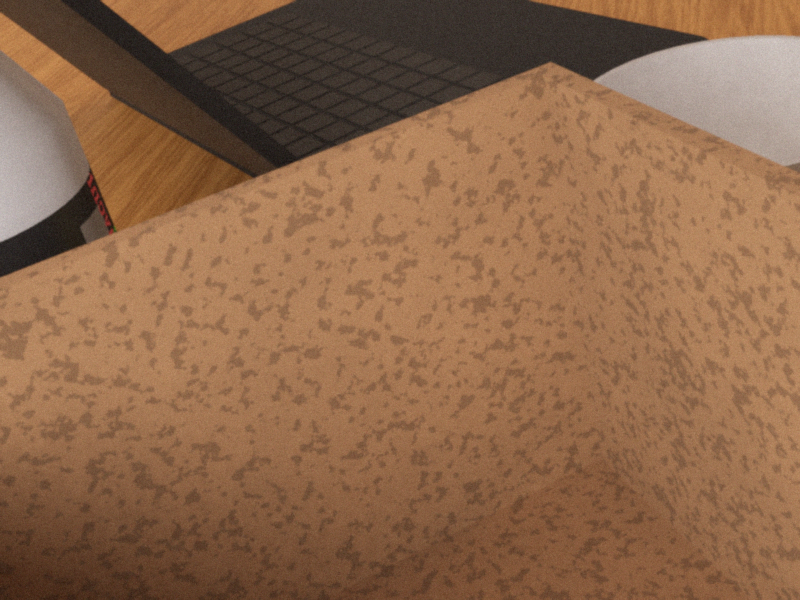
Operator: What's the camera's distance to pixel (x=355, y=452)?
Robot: 26.8 cm
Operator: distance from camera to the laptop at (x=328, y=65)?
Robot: 60.4 cm
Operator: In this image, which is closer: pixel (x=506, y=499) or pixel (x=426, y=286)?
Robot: pixel (x=426, y=286)
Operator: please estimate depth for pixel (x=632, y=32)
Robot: 54.8 cm
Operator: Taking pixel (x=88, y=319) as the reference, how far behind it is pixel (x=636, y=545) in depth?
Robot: 5.4 cm
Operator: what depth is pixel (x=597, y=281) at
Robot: 26.1 cm
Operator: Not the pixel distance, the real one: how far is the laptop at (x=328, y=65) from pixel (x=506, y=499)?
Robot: 36.6 cm
